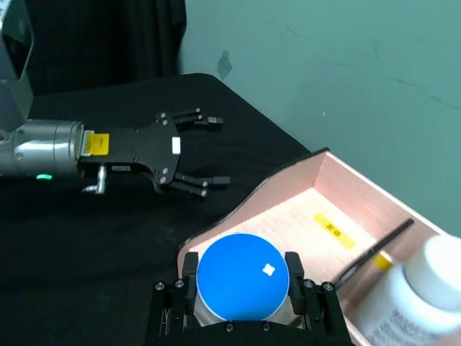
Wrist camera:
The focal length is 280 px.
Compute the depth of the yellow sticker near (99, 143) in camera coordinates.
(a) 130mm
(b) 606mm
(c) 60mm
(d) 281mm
(d)
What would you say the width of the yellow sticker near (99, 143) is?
22mm
